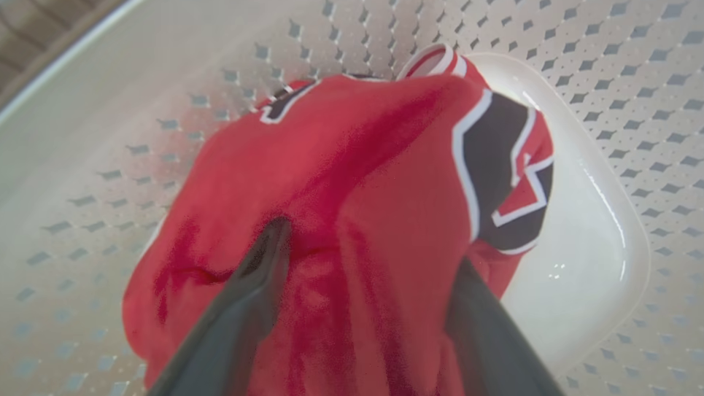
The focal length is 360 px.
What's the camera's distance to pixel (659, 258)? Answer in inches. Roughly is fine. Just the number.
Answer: 8
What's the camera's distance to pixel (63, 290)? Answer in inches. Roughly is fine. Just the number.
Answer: 5
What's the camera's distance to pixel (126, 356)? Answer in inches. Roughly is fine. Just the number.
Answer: 6
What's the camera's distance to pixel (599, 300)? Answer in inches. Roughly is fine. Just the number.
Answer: 8
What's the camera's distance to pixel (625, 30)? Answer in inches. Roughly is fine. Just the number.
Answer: 6
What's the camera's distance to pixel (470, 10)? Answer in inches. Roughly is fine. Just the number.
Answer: 6
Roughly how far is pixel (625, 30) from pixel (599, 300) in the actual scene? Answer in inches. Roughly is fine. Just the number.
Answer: 6
